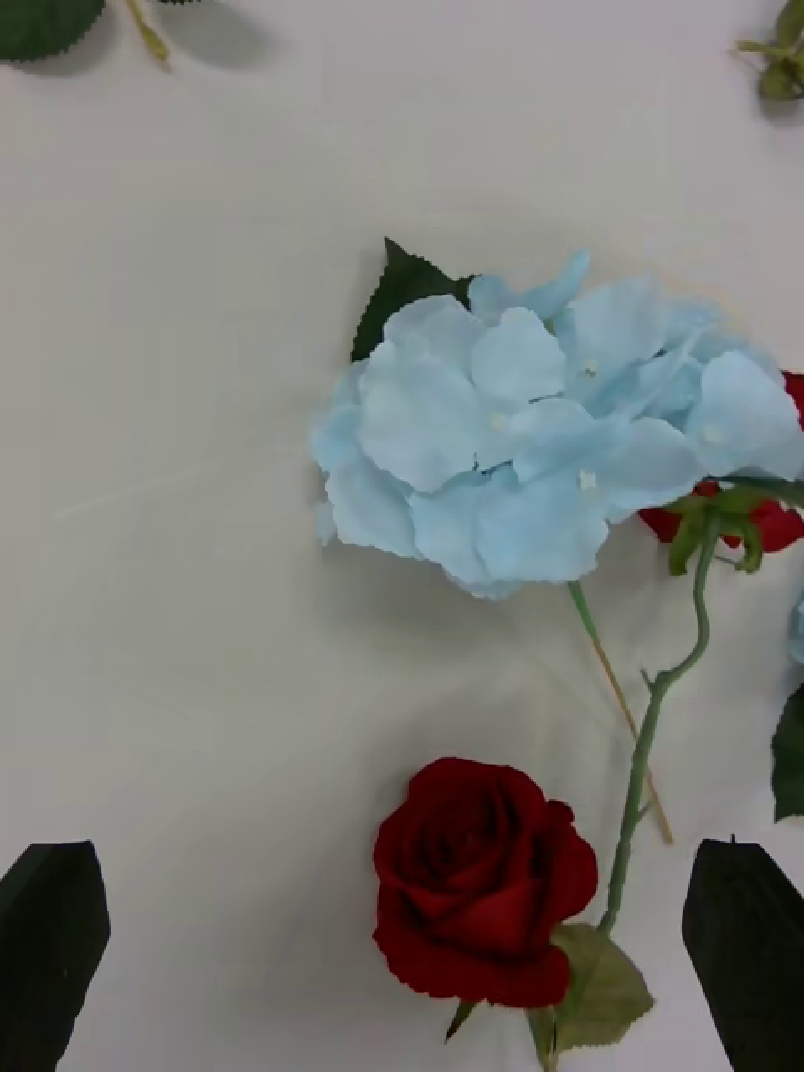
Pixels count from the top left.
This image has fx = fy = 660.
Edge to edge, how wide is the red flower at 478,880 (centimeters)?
It measures about 7.4 centimeters.
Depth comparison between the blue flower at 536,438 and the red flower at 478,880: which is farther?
The red flower sits farther back.
